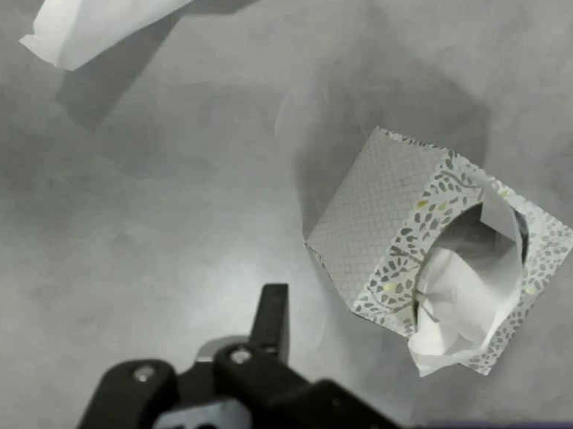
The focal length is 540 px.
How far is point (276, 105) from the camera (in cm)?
39.9
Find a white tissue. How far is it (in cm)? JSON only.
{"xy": [468, 283], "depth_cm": 29.4}
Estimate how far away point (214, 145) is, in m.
0.396
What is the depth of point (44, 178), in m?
0.373
